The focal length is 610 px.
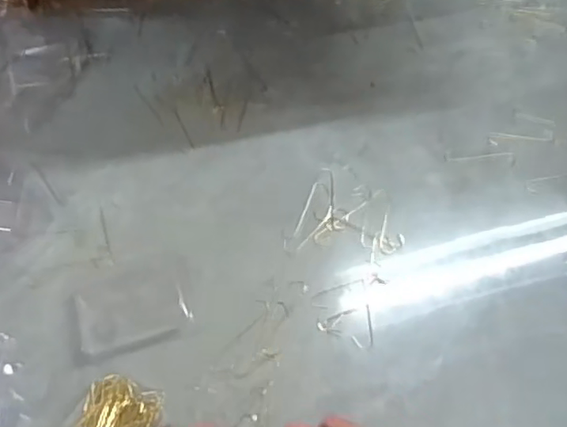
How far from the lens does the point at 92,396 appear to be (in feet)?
1.313

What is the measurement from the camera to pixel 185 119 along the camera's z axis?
564 mm

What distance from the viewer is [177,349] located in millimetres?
432

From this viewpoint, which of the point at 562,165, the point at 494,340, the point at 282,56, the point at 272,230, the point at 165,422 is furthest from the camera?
the point at 282,56

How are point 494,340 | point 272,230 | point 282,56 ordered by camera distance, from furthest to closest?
point 282,56, point 272,230, point 494,340

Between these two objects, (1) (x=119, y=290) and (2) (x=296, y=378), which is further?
(1) (x=119, y=290)

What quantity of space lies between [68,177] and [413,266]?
0.296m

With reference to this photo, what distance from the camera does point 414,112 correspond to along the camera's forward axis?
1.911 ft

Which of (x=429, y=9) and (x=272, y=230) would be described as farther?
(x=429, y=9)

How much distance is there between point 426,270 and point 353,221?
70 mm

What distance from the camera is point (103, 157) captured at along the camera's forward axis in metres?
0.537

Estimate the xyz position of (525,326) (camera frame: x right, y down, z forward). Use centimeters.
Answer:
(17.8, 8.3, 44.4)

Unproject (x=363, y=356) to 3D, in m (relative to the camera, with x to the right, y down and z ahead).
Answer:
(0.056, 0.099, 0.426)

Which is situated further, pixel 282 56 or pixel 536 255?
pixel 282 56

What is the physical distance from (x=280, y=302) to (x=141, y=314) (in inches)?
3.95

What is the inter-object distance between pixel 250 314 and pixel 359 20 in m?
0.369

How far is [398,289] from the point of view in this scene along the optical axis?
46.0 centimetres

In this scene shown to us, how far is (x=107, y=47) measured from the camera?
630 millimetres

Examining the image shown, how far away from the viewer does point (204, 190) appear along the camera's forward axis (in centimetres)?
51.3

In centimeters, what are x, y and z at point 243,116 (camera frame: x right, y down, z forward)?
(-3.7, -9.0, 56.9)

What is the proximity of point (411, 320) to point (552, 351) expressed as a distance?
102mm

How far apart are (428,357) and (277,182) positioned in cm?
18.8

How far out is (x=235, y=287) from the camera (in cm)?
45.9
